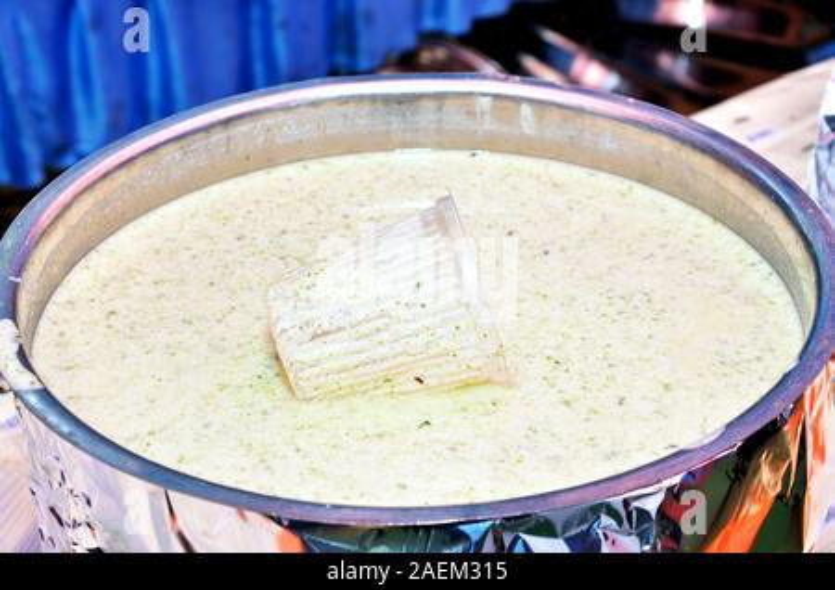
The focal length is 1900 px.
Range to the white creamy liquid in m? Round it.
0.82 meters
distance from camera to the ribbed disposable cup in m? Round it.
0.77 meters
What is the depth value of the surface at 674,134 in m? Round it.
0.90 meters
